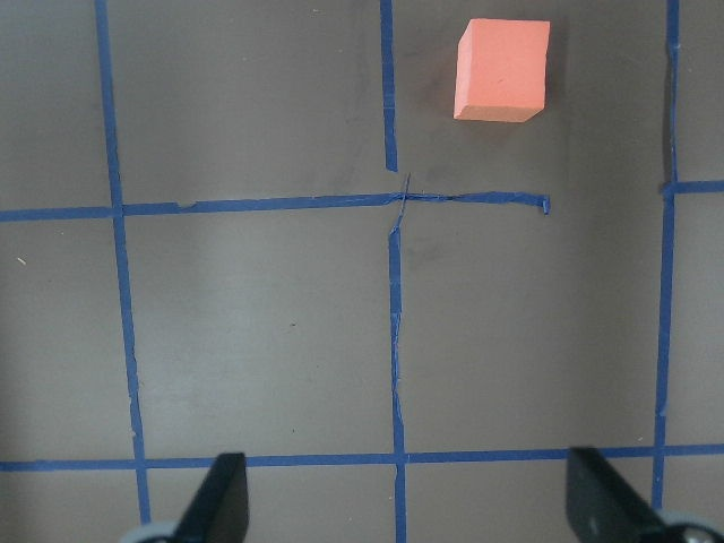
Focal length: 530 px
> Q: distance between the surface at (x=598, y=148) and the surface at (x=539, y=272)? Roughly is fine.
0.12 metres
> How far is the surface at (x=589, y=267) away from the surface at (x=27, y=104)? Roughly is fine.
0.51 metres
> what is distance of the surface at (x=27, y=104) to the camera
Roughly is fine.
0.46 metres
